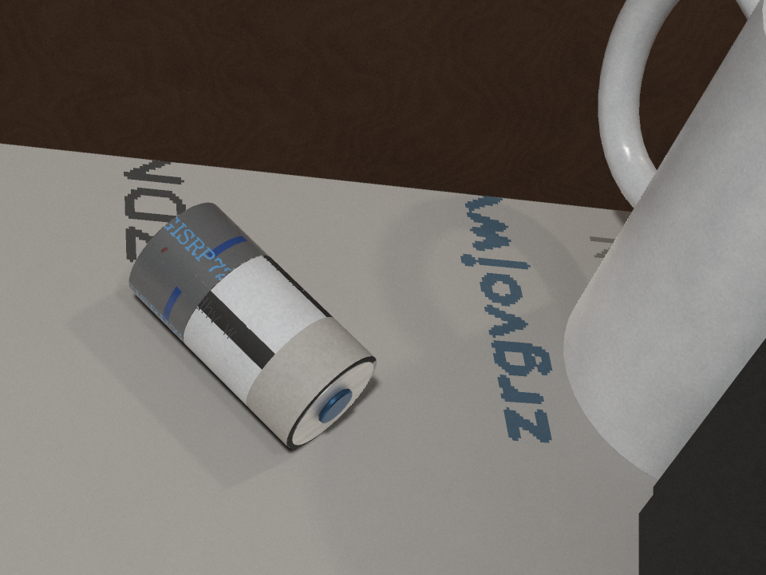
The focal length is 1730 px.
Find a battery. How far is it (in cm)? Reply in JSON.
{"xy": [251, 323], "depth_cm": 35.5}
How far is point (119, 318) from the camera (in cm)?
37.6
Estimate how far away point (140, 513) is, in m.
0.35
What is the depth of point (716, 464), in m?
0.34
